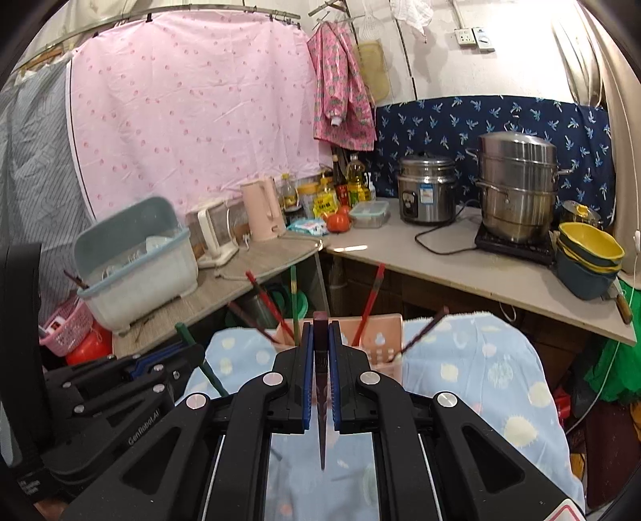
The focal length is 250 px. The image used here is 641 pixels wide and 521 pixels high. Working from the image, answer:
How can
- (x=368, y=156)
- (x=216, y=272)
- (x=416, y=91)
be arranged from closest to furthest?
1. (x=216, y=272)
2. (x=416, y=91)
3. (x=368, y=156)

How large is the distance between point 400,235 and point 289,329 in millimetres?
624

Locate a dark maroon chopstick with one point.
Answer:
(321, 385)

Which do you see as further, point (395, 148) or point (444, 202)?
point (395, 148)

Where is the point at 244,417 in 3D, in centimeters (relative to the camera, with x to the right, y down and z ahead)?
(-2.1, 4.0, 5.7)

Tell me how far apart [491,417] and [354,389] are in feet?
1.204

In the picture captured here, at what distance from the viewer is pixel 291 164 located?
115.9cm

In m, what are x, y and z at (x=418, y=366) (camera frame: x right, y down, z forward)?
(0.173, 0.175, 0.401)

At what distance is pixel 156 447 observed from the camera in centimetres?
4.0

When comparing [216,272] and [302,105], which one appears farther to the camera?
[302,105]

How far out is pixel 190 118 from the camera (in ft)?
2.381

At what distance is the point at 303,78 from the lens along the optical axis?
3.325 feet

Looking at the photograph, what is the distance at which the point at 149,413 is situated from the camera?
0.072 meters

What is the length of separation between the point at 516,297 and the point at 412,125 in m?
0.902

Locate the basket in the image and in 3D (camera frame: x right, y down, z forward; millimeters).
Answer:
(385, 341), at (97, 111, 366)

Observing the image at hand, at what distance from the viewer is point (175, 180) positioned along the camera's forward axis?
0.758 metres

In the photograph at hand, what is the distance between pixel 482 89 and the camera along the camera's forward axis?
0.707 m

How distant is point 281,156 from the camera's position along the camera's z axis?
3.605 feet

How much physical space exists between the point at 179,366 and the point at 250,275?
0.761 ft
